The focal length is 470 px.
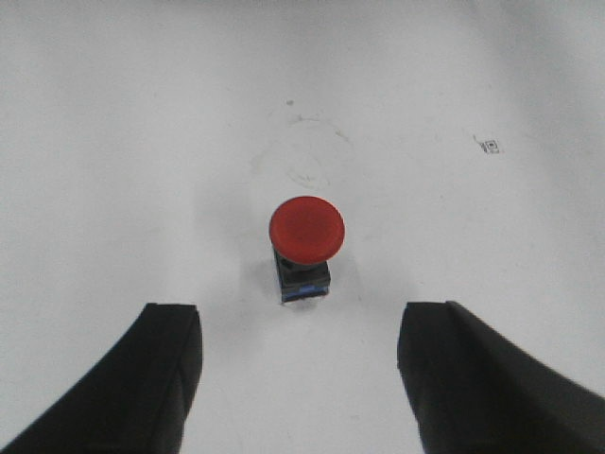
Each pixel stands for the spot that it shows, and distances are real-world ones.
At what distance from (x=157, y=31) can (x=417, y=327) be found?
382 millimetres

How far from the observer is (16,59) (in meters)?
0.377

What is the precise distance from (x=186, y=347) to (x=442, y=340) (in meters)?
0.053

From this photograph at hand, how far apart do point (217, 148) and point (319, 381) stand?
181mm

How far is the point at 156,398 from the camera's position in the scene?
82mm

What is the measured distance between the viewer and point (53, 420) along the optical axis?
0.242 ft

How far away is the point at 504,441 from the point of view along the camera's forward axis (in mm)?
71

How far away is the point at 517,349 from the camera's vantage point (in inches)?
3.58

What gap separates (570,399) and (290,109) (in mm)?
322

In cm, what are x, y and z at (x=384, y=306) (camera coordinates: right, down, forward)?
(5.3, 6.0, 29.9)

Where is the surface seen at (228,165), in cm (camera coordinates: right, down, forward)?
(-5.4, -3.5, 34.3)

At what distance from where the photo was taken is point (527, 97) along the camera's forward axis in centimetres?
39.2

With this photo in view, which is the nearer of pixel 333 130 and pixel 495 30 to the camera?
pixel 333 130

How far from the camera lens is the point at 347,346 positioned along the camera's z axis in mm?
285

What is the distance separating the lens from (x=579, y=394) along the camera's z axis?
75 mm

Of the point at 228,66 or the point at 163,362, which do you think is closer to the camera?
the point at 163,362

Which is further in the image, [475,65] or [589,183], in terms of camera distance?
[475,65]

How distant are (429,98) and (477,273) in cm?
15.3

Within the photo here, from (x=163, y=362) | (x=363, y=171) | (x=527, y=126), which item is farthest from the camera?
(x=527, y=126)

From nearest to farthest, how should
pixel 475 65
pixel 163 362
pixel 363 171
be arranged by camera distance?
pixel 163 362
pixel 363 171
pixel 475 65

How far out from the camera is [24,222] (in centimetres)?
30.9

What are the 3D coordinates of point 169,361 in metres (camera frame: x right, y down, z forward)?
(-0.025, 0.029, 0.091)

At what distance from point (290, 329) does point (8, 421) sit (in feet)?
0.534
